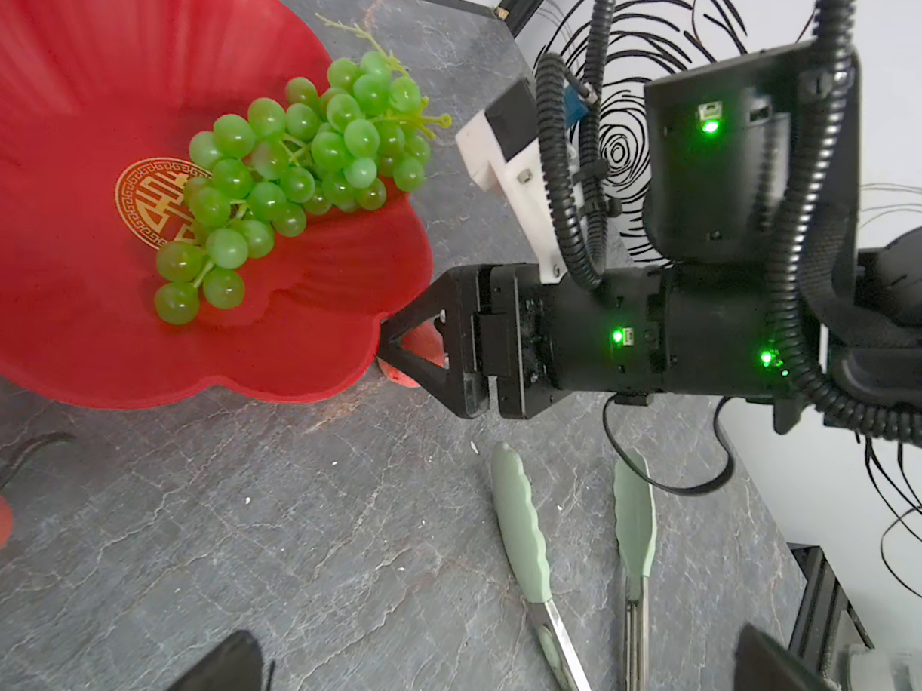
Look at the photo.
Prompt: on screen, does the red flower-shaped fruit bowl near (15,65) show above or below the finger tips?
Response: above

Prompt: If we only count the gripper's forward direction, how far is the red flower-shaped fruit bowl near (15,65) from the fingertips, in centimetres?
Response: 21.4 centimetres

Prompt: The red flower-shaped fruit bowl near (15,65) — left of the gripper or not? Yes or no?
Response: yes

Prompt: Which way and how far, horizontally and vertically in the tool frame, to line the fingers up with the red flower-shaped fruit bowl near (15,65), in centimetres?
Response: 22.6 centimetres to the left, 9.8 centimetres up

